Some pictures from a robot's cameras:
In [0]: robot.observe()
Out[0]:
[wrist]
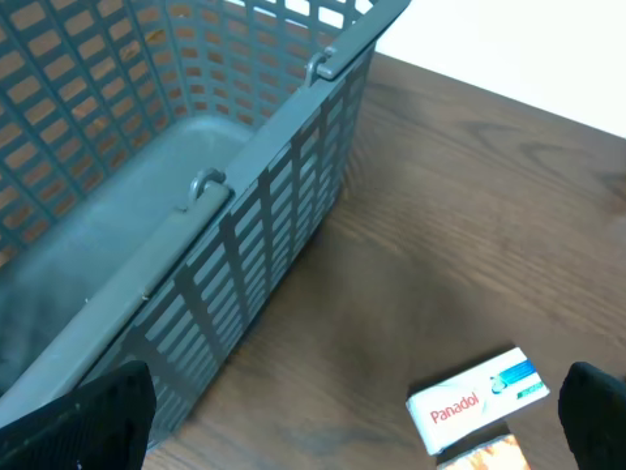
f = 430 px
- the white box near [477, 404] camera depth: 37.5cm
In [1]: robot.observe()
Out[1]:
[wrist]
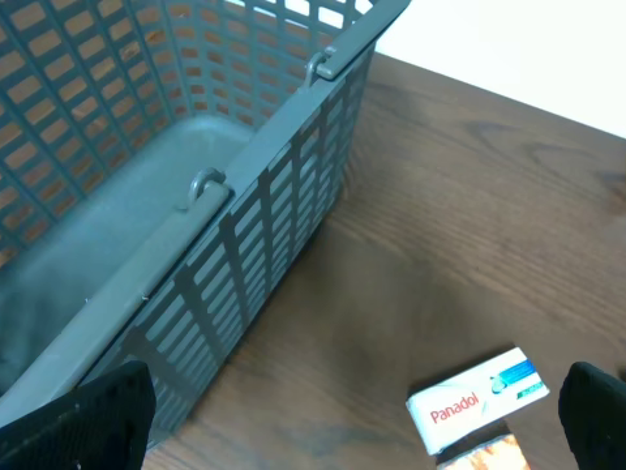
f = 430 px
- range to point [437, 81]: 66.0cm
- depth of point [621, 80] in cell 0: 54.2cm
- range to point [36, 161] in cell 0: 41.5cm
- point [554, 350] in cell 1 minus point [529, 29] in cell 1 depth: -13.5cm
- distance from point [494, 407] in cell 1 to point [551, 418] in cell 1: 6.7cm
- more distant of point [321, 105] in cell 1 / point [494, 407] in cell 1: Point [494, 407] in cell 1
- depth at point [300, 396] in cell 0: 40.7cm
